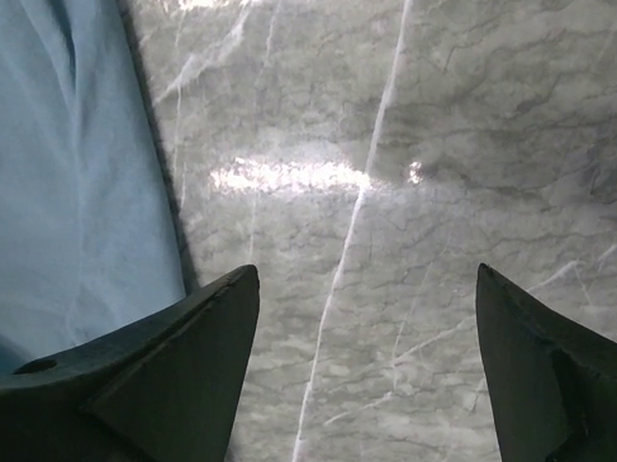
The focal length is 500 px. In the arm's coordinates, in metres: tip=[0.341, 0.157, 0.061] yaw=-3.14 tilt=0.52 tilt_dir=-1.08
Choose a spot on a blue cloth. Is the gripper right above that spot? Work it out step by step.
Blue cloth: pixel (72, 251)
Where the gripper would land: (402, 214)
Offset right in the image ≈ -0.165 m
Offset up in the image ≈ -0.037 m
Image right, in the arm's axes = (cos(yaw), sin(yaw)) = (cos(-3.14), sin(-3.14)) = (-1.000, -0.002)
Image up, in the arm's axes = (-sin(yaw), cos(yaw)) = (0.002, -1.000)
Move = offset right × image right + offset up × image up = -0.165 × (-1.000, -0.002) + (-0.037) × (0.002, -1.000) = (0.165, 0.037) m
Target = tip + move = (0.341, 0.157) + (0.165, 0.037) = (0.506, 0.194) m
Distance to move = √(0.165² + 0.037²) = 0.169 m
Lined up (within 0.02 m)? 0.169 ≥ 0.02, so no
